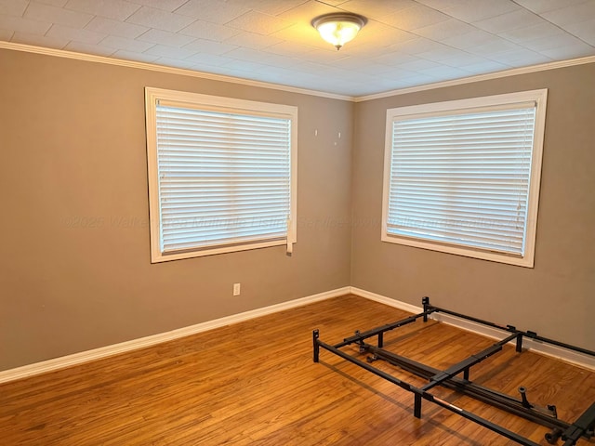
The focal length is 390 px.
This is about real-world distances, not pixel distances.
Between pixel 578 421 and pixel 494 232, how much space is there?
1819mm

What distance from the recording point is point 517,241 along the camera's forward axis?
11.6ft

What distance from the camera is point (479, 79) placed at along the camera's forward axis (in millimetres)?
3643

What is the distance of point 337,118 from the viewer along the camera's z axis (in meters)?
4.71

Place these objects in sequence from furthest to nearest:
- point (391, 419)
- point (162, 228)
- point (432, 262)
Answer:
point (432, 262)
point (162, 228)
point (391, 419)

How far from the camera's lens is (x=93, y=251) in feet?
10.6

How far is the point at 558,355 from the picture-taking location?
11.0ft

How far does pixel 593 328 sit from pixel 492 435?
1.52 meters

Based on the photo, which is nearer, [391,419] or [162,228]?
[391,419]

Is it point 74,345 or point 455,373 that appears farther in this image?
point 74,345

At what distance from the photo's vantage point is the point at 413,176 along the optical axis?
14.3ft

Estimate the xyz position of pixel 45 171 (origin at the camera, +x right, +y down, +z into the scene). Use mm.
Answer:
(-1897, -388, 2947)

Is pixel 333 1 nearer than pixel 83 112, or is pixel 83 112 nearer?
pixel 333 1

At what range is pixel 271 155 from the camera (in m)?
4.23

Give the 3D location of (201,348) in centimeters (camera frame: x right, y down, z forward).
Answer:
(-86, 113, 351)

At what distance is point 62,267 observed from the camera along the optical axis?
3.09 metres

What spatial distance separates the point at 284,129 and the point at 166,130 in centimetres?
130

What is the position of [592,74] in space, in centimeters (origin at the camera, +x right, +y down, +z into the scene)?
(227, -114, 302)

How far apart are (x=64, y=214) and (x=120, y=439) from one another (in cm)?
172

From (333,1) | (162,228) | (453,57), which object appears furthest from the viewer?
(162,228)

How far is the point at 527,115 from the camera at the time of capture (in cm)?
339

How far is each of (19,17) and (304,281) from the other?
3501 millimetres

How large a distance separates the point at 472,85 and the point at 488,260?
1676 millimetres
